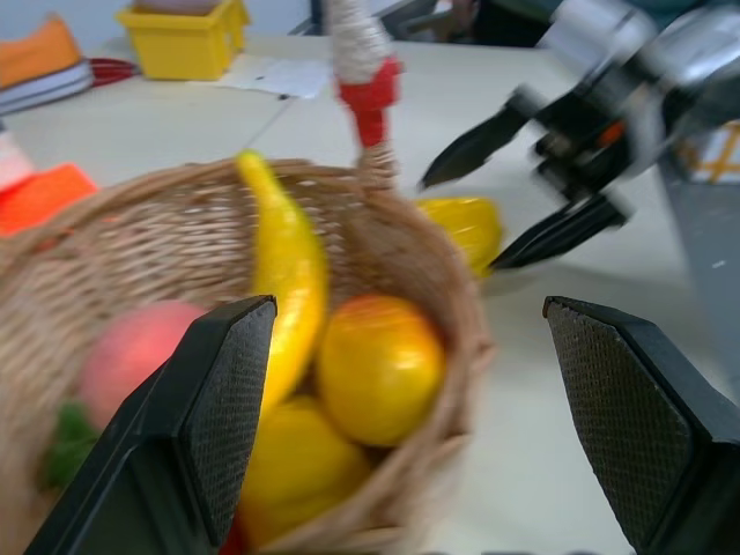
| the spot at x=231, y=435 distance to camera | 74 millimetres. |
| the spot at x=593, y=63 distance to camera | 231 millimetres. |
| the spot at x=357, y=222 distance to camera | 226 millimetres. |
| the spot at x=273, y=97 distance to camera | 553 millimetres. |
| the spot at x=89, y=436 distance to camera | 203 millimetres. |
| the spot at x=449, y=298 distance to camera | 177 millimetres. |
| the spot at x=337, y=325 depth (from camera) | 185 millimetres. |
